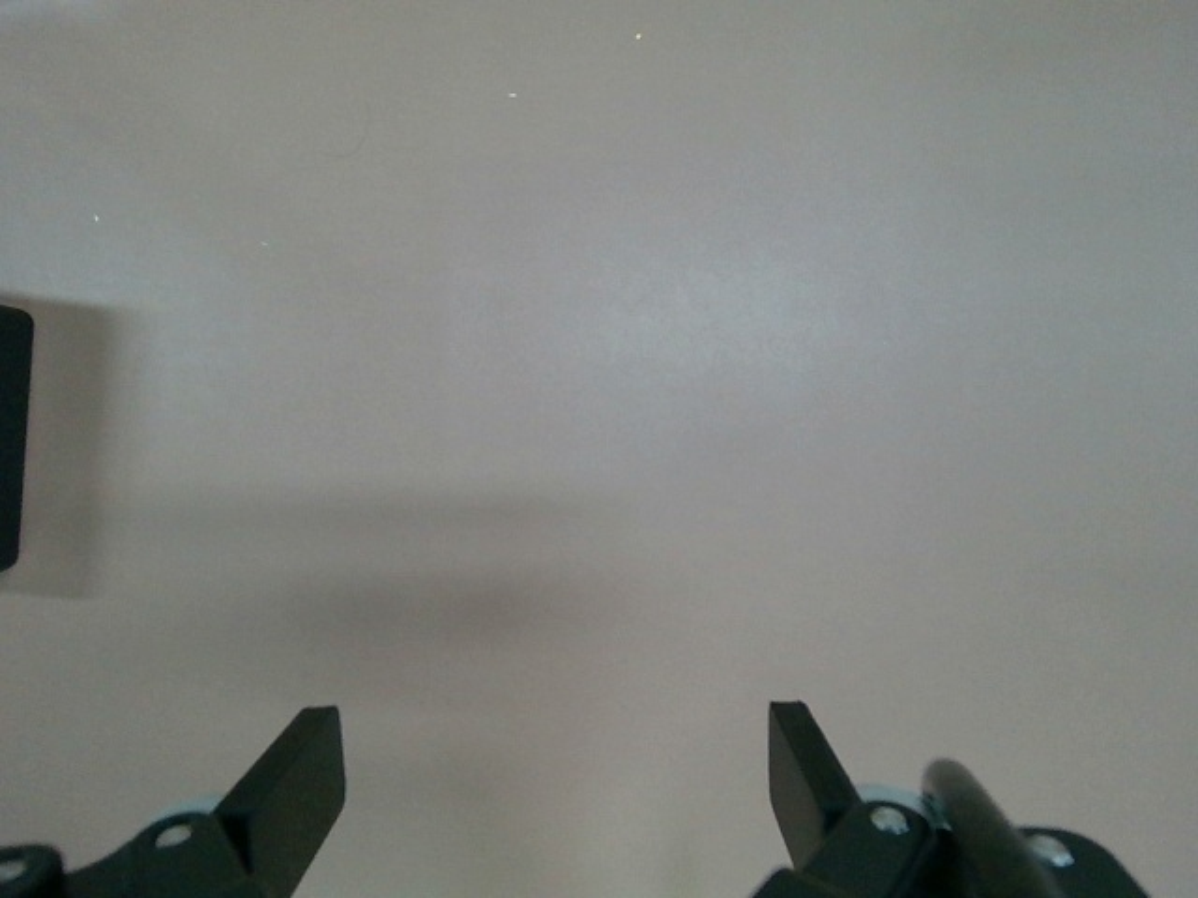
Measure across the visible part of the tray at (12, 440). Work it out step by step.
Real size ≈ 21.5 cm
Opposite edges: (16, 309), (16, 562)
Apparent size = 562 − 309 = 253 px
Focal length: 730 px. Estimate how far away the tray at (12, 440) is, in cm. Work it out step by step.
Distance from the camera = focal length × real size / apparent size = 730 × 21.5 / 253 = 62.0 cm
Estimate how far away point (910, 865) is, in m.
0.094
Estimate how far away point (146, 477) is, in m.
0.615
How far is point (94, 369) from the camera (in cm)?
60.7
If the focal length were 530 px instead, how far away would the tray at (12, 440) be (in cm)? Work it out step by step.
Distance from the camera = focal length × real size / apparent size = 530 × 21.5 / 253 = 45.0 cm
